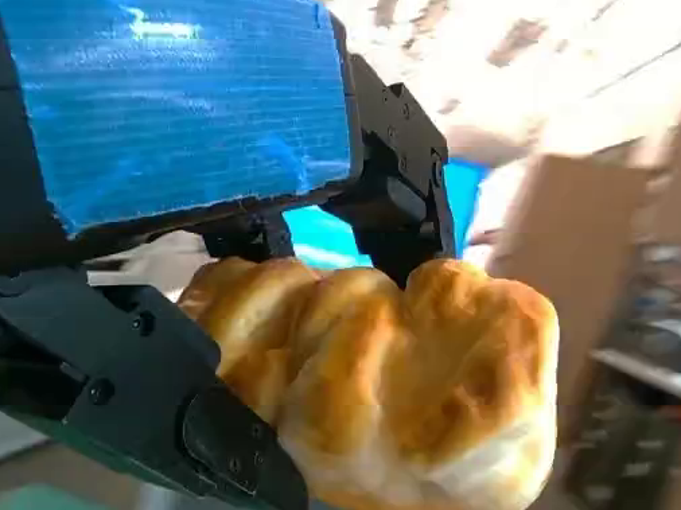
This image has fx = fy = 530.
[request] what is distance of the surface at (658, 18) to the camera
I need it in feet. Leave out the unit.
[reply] 11.8
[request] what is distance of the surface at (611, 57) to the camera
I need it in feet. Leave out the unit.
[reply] 13.8
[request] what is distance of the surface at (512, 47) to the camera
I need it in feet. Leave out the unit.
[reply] 14.1
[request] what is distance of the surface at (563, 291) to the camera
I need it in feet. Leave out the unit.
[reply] 11.0
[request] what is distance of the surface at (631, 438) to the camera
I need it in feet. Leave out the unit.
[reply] 8.1
